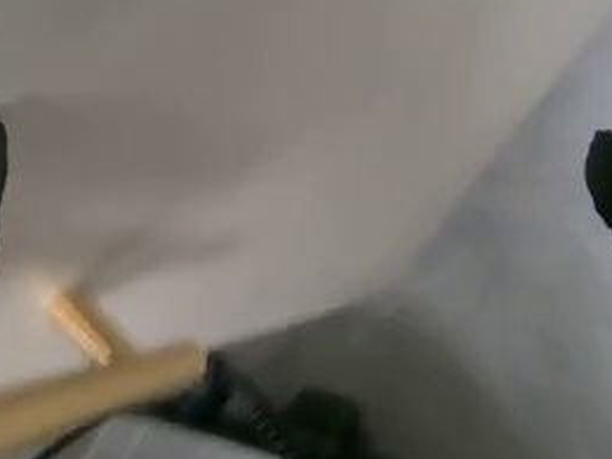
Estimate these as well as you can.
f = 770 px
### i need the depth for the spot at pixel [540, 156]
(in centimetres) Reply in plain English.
Looking through the camera, the spot at pixel [540, 156] is about 70.9 centimetres away.

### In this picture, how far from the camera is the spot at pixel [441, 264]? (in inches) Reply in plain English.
The estimated depth of the spot at pixel [441, 264] from the camera is 28.8 inches.

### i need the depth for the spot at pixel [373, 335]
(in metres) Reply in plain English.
The spot at pixel [373, 335] appears at a camera distance of 0.753 metres.

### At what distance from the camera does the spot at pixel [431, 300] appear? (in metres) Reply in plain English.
The distance from the camera to the spot at pixel [431, 300] is 0.736 metres.

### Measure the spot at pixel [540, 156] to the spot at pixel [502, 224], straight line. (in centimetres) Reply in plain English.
distance from the spot at pixel [540, 156] to the spot at pixel [502, 224] is roughly 7.0 centimetres

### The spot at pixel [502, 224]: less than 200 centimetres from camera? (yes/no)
yes

